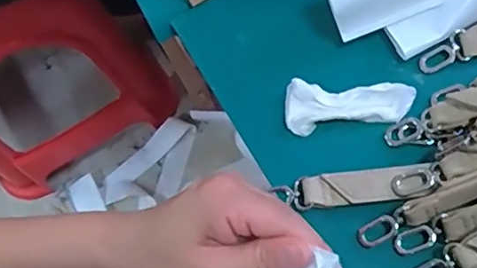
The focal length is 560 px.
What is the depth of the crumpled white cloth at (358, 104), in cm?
42.4
